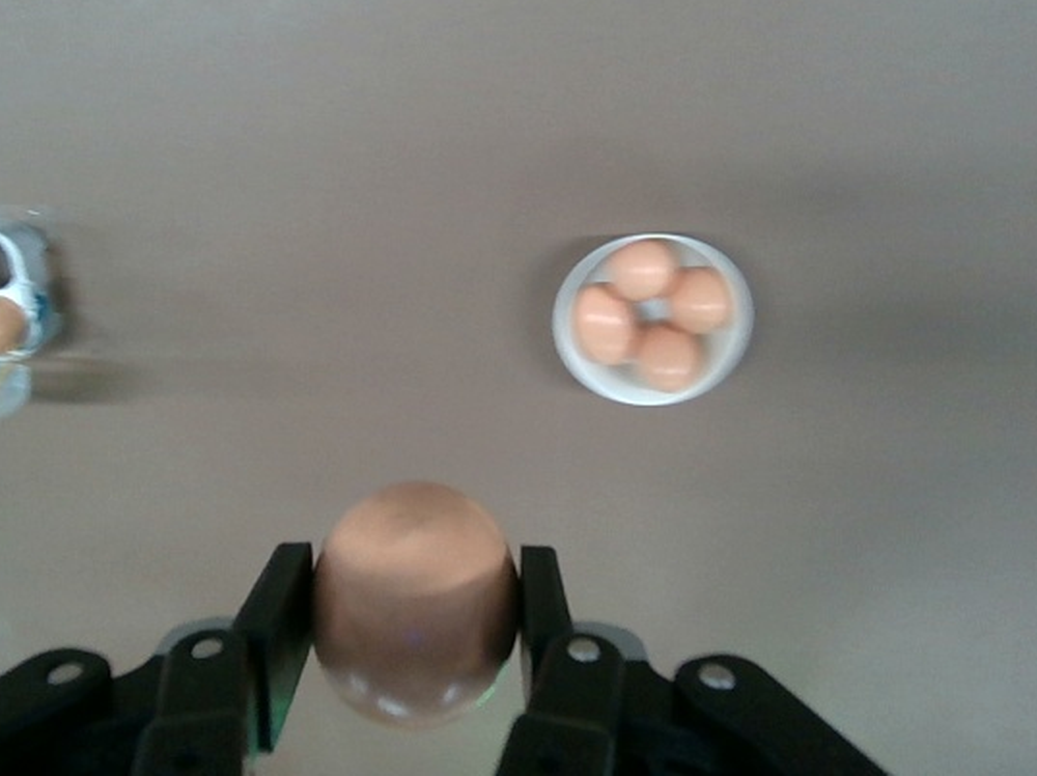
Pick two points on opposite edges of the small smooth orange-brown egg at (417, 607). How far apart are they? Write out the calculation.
Real span ≈ 4.8 cm
Edges: (417, 483), (417, 724)
Span in pixels = 724 - 483 = 241 px
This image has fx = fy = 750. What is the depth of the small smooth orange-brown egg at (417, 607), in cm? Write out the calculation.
Distance = focal length × real span / span in pixels = 750 × 4.8 / 241 = 14.9 cm
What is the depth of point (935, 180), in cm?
47.9
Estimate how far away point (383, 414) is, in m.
0.580
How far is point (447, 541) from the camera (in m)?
0.154
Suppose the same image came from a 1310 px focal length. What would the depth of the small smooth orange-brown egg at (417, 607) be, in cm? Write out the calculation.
Distance = focal length × real span / span in pixels = 1310 × 4.8 / 241 = 26.1 cm
